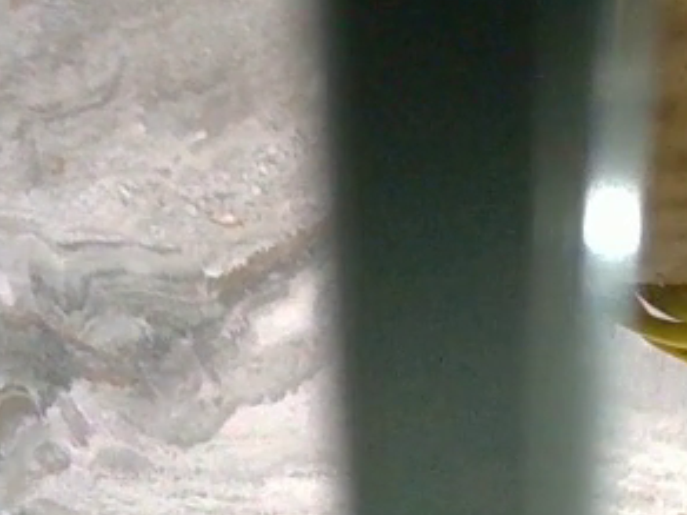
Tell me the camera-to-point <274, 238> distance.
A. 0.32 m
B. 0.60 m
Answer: A
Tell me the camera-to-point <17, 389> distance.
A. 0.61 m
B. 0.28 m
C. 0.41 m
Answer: C
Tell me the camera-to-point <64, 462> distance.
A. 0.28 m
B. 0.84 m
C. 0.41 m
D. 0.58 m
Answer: C
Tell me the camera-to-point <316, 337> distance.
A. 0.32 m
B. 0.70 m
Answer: A
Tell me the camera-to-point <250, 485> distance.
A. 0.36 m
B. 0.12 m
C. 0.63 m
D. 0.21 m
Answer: A
